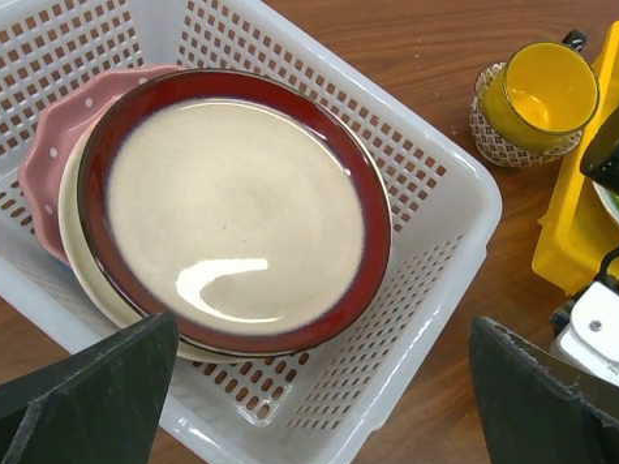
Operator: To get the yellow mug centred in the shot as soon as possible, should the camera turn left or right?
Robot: Right
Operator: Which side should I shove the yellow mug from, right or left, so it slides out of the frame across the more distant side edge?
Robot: Right
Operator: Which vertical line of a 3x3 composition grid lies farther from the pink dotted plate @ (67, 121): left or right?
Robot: Right
